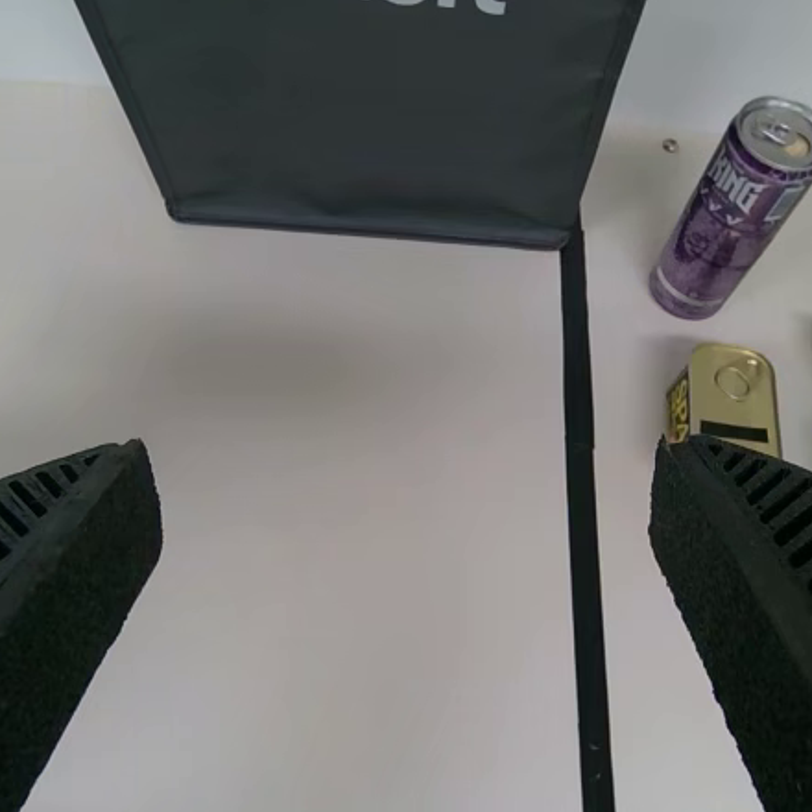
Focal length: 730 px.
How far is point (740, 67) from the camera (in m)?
0.56
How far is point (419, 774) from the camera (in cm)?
38.5
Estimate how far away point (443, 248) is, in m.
0.53
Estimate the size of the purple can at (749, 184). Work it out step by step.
True span ≈ 15.5 cm
Opposite edges: (663, 305), (805, 106)
Apparent span = √((805 - 663)² + (305 - 106)²) = 244 px
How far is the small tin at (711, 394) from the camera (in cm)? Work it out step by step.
True span ≈ 6.3 cm
Opposite edges: (671, 389), (775, 404)
Apparent span = √((775 - 671)² + (404 - 389)²) = 105 px
Distance = focal length · true span / apparent span = 730 · 6.3 / 105 = 43.8 cm
